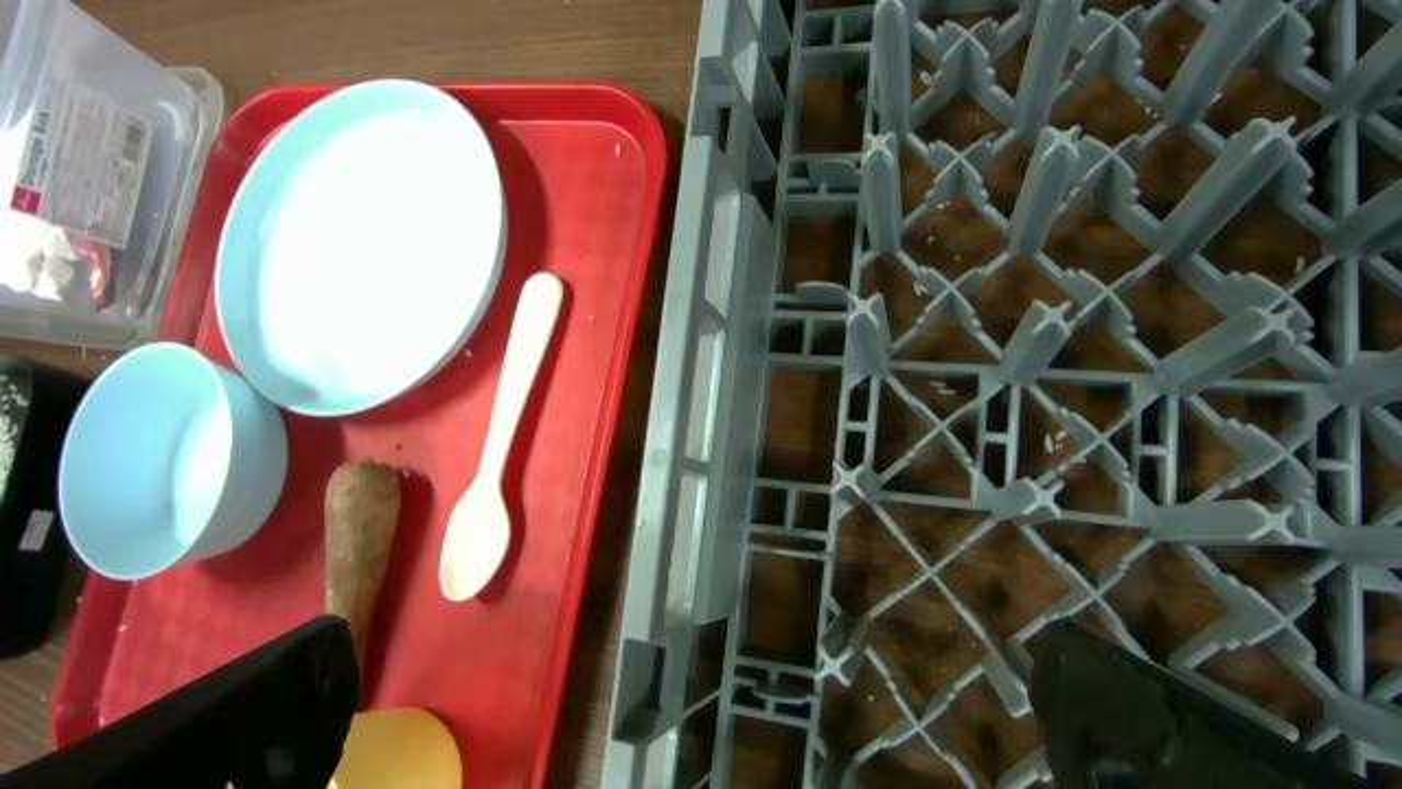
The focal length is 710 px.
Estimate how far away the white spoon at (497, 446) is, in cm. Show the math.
Physical size ≈ 15.7 cm
Edges: (464, 599), (536, 274)
Size in pixels = √((536 − 464)² + (599 − 274)²) = 333 px
Depth = focal length × physical size / size in pixels = 710 × 15.7 / 333 = 33.5 cm
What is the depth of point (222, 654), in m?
0.374
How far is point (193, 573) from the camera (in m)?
0.389
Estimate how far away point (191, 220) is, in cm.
42.2
